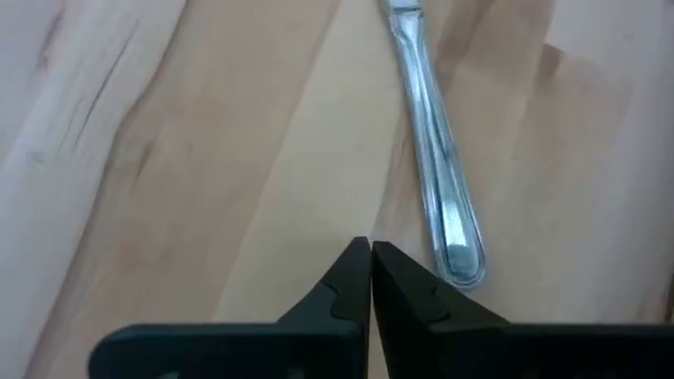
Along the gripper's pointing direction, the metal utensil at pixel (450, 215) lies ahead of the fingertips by one inch.
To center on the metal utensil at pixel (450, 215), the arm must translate right.
